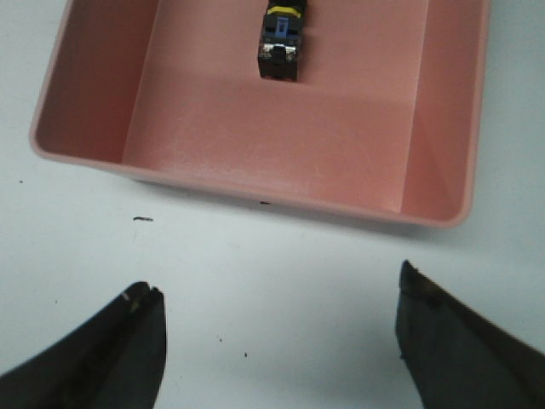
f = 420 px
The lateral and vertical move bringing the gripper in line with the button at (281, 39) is zero inches right and three inches up.
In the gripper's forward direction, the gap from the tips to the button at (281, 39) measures nine inches.
